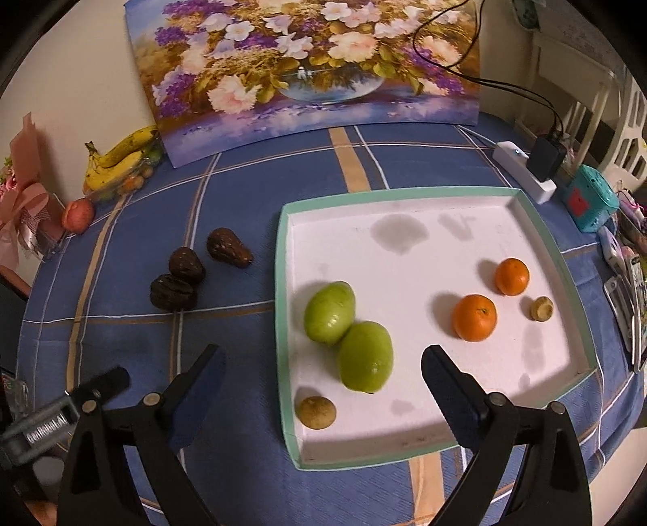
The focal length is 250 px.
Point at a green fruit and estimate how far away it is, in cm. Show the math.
Pixel: (364, 358)
Edge pixels: (337, 357), (393, 357)
Apparent size = 393 - 337 = 56 px
Real size ~ 3.8 cm
Distance = focal length * real size / apparent size = 250 * 3.8 / 56 = 17.0 cm
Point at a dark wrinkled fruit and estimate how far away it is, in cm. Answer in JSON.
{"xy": [225, 247], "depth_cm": 23.1}
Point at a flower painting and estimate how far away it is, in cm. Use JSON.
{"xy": [230, 73], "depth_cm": 27.0}
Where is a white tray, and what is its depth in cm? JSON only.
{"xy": [409, 251], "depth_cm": 23.1}
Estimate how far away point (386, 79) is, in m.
0.299
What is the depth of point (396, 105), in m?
0.334
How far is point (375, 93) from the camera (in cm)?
31.8
